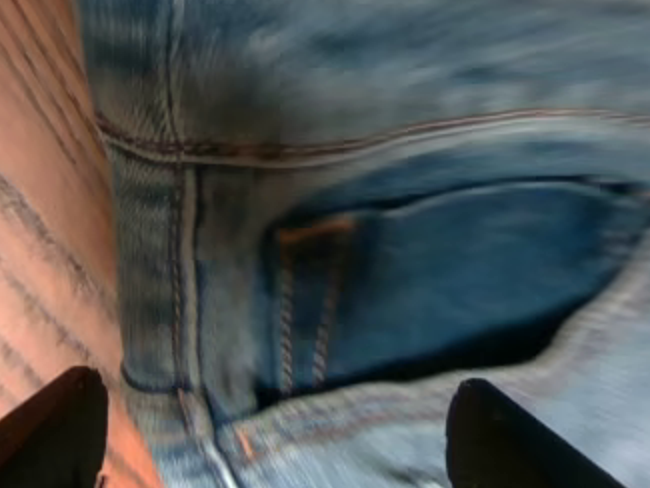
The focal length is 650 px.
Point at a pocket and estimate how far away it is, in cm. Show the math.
Position in the image: (429, 285)
Edge pixels: (271, 309), (627, 254)
Apparent span = sqrt((627 - 271)^2 + (309 - 254)^2) = 360 px
Real span: about 6.8 cm
Depth = focal length * real span / apparent span = 650 * 6.8 / 360 = 12.3 cm
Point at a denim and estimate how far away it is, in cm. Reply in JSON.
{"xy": [509, 159], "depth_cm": 11.1}
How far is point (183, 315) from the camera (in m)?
0.113
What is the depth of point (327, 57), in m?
0.102
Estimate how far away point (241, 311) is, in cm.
11.4
